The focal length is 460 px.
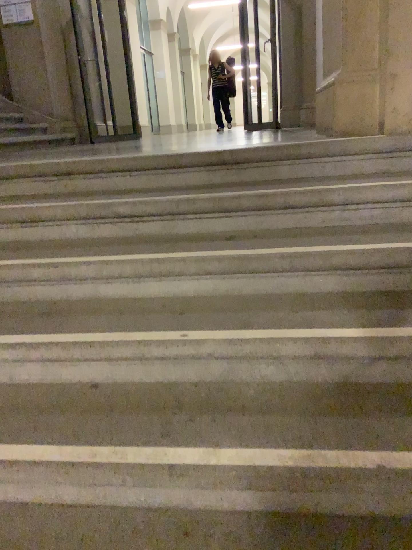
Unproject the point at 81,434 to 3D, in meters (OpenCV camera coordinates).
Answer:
(-0.32, 0.43, 1.18)

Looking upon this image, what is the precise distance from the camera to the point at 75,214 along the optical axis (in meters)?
1.92

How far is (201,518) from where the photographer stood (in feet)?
3.58

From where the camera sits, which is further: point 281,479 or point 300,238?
point 300,238

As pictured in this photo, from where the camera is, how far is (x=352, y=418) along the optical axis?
115 centimetres

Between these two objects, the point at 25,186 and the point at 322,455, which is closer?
the point at 322,455

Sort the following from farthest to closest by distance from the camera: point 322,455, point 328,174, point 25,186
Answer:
point 25,186 > point 328,174 > point 322,455

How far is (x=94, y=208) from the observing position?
194cm

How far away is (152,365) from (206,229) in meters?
0.65

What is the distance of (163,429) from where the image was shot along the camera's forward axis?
116 cm

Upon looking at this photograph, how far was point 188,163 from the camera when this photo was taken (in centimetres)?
213

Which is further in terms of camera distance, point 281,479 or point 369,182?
point 369,182

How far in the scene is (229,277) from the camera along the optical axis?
5.20ft

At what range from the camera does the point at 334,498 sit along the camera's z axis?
1082 millimetres

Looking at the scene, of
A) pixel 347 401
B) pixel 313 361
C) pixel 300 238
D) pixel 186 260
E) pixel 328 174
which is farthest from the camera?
pixel 328 174

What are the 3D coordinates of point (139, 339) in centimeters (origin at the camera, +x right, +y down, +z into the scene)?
(-19, 21, 134)

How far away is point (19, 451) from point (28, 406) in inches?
8.4

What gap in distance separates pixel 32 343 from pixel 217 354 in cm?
57

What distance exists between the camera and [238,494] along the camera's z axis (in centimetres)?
109

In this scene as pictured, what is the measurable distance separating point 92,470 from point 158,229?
984mm

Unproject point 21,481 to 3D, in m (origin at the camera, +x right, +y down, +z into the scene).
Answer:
(-0.47, 0.55, 1.17)

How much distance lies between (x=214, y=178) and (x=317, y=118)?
1.04 meters

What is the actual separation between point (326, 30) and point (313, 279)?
1793 millimetres
